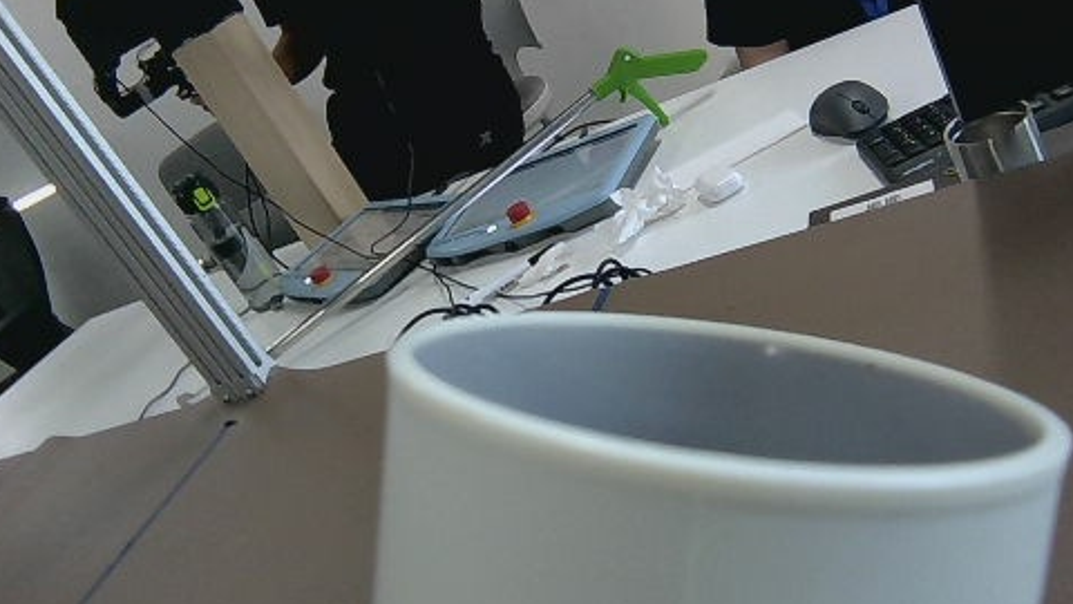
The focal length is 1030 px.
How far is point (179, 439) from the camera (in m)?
1.017
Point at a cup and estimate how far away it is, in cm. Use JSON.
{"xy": [698, 560], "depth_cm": 10.4}
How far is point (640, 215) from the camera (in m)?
1.141
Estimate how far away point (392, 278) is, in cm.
140.0
